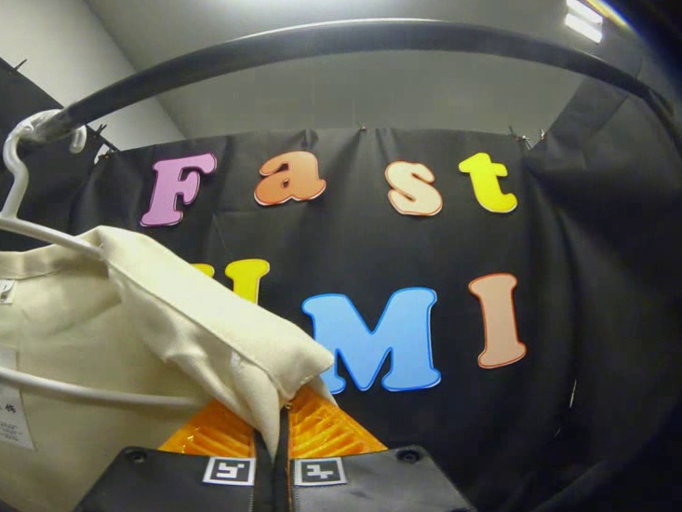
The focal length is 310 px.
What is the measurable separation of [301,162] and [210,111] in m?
1.897

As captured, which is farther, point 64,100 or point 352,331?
point 64,100

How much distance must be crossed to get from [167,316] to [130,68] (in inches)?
107.20

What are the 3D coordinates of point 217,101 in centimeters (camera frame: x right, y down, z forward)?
(-98.2, -151.9, 206.7)

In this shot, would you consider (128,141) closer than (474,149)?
No

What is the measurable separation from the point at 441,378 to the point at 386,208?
0.555m

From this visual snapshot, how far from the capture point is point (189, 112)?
2.137 m

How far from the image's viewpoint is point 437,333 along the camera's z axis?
2.316 ft

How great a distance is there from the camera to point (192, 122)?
2.266 m

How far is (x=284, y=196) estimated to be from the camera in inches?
35.41

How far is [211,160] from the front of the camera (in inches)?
38.12

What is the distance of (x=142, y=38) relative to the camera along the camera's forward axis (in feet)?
4.126

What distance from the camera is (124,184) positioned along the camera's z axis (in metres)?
0.897

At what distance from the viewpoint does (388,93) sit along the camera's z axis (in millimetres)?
2112

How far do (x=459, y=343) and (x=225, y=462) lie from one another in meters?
0.737

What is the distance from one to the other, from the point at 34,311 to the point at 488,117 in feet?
10.035

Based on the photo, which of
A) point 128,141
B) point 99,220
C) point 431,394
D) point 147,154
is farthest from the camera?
point 128,141

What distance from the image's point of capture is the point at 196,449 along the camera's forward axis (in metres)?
0.071

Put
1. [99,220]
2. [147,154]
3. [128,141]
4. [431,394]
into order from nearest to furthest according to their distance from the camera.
1. [431,394]
2. [99,220]
3. [147,154]
4. [128,141]

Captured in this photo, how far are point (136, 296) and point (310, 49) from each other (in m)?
0.147

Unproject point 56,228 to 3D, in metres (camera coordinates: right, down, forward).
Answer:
(-1.031, -0.110, 0.718)

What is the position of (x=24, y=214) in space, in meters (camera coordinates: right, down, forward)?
(-1.091, -0.162, 0.587)
